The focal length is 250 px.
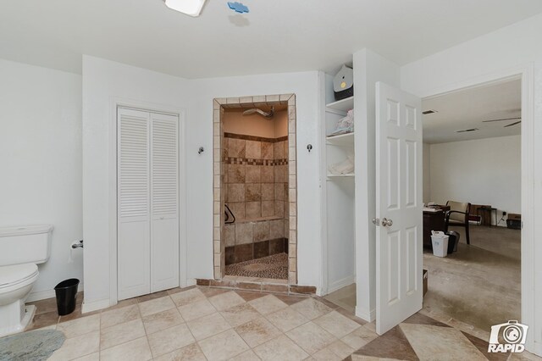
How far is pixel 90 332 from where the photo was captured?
6.62 feet

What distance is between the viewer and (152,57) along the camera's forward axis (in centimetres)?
239

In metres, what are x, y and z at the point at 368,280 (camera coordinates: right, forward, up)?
(0.87, 2.21, -0.88)

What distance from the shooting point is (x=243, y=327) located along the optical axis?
2.08 metres

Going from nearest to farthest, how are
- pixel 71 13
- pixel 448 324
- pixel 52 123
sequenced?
pixel 71 13 < pixel 448 324 < pixel 52 123

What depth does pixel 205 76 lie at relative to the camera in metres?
2.83

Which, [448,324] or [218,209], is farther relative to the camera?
[218,209]

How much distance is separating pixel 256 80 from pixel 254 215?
2.30 meters

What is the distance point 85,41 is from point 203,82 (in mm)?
1108

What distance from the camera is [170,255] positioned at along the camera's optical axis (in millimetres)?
2789

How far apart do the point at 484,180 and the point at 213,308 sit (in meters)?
7.93

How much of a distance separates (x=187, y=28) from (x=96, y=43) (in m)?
0.88

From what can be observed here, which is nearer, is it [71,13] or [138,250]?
[71,13]

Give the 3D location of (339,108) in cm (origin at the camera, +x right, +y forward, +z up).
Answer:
(75, 272, 79)

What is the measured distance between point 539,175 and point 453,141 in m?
6.80

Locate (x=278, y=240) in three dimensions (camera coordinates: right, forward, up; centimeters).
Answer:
(12, 415, -100)

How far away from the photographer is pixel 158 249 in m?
2.72

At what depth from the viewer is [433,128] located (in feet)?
18.3

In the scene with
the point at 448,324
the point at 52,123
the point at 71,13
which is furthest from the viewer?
the point at 52,123

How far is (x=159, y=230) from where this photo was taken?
2.73m

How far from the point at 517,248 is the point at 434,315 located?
143 inches

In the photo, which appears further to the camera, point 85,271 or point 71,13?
point 85,271

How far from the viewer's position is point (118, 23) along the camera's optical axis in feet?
6.18
